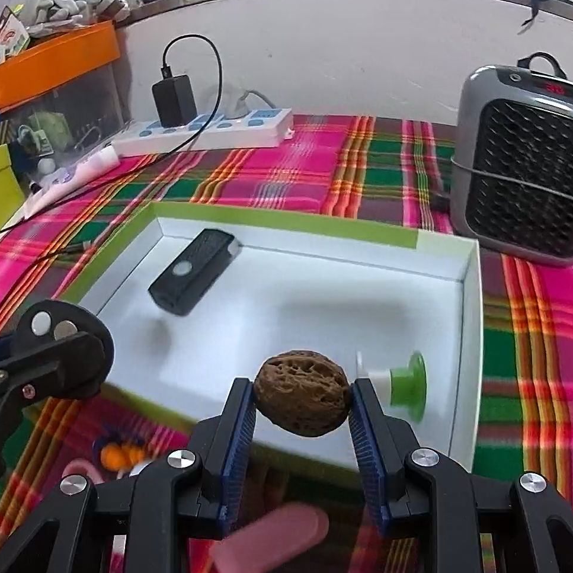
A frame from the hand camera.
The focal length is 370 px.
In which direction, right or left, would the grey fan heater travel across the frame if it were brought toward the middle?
Left.
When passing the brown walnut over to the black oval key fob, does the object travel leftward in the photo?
Yes.
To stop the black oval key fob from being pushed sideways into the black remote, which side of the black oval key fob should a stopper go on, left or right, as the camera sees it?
Right.
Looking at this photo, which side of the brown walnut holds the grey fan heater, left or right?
Right.
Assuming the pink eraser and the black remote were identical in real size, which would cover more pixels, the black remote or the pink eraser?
The pink eraser.
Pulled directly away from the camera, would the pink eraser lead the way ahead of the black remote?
No.
